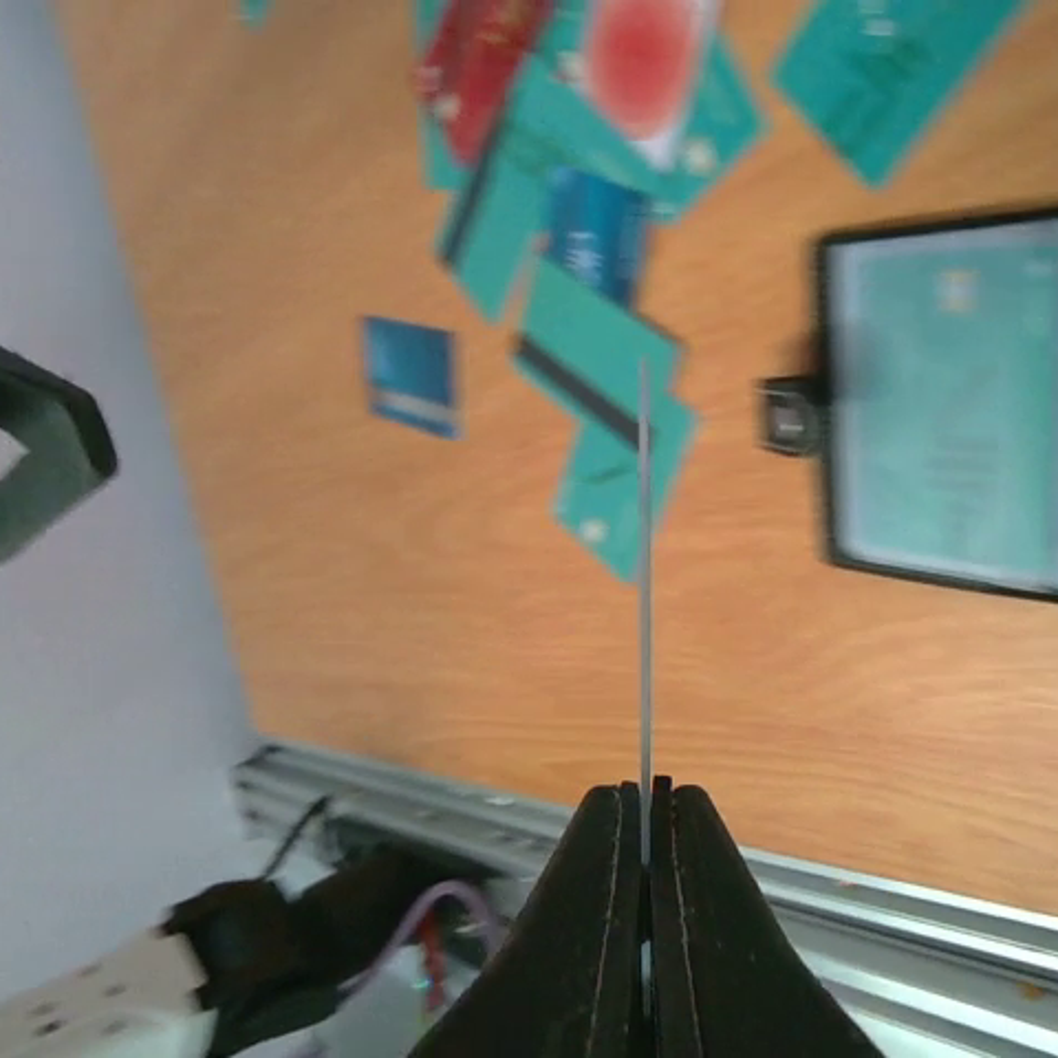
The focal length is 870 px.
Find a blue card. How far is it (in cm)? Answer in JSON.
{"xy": [408, 358], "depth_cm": 43.9}
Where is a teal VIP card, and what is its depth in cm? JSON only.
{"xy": [869, 67], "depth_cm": 24.1}
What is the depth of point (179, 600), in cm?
78.1
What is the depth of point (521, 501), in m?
0.40
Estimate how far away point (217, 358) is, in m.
0.61
